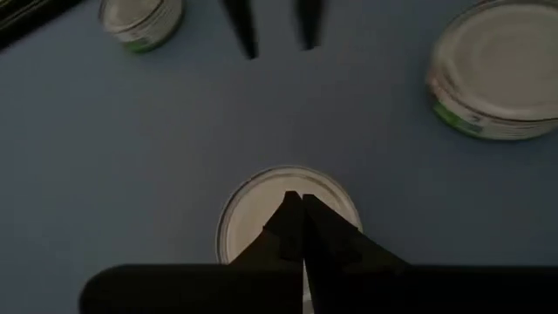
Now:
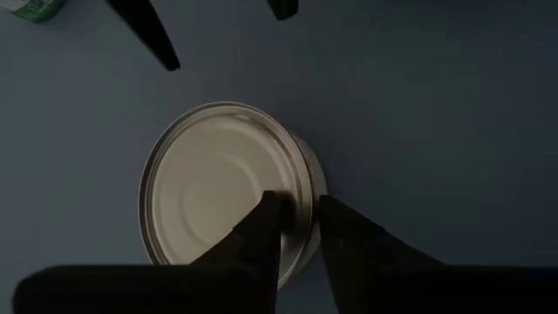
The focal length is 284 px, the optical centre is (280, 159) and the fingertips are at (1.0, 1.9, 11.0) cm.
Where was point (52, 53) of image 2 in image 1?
[144, 81]
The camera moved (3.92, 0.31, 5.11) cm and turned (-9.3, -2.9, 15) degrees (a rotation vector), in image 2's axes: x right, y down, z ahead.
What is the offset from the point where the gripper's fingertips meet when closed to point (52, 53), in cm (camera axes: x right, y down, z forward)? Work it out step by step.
Match in image 1: (144, 81)
Lens distortion: small
Corrected for the turn = (144, 81) rotated by (9.3, 2.9, -15) degrees = (133, 70)
Shift in x = 133 − 52 = 81 px
Pixels from centre = 133 − 280 = -147 px
Depth = (focal length × move right − pixels from centre × move ahead) ÷ shift = (284 × 3.92 − (-147) × 5.11) ÷ 81 = (1113.28 − (-751.17)) ÷ 81 = 1864.45 ÷ 81 = 23.0 cm
Right of the camera ≈ -18.8 cm
Down from the camera ≈ -8.7 cm
Offset = (right, down, depth) − fingertips = (-18.8, -8.7, 23.0) − (1.0, 1.9, 11.0) = (-19.8, -10.6, 12.0) cm
Would the fingertips close on that exact spot? no
